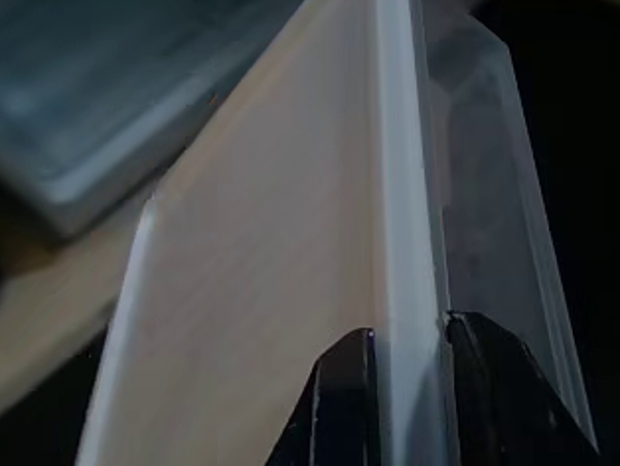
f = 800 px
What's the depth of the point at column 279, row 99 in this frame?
0.221 meters

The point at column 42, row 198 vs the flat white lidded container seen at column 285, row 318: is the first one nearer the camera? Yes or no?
no

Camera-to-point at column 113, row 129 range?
0.668 meters

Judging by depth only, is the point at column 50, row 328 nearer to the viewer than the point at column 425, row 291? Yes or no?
no

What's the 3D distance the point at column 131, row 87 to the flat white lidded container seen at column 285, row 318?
0.521 meters

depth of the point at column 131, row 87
0.651 meters

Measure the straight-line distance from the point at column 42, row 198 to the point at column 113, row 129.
0.080 meters

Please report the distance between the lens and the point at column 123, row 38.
0.598 meters

